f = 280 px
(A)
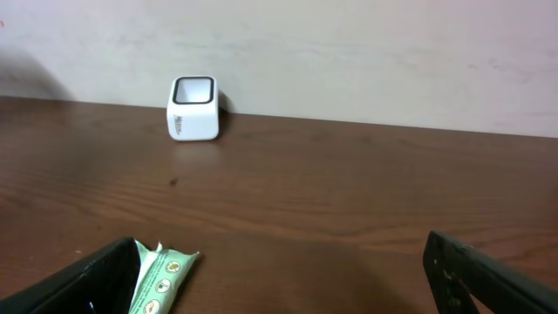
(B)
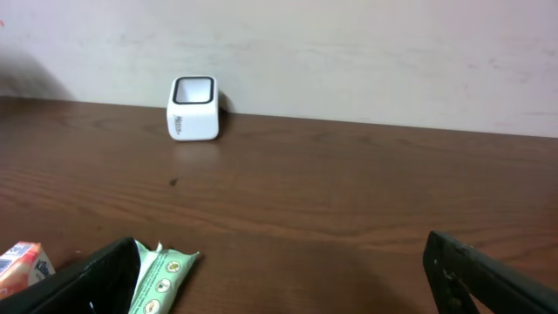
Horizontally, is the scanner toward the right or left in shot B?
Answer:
left
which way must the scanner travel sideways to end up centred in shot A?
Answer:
right
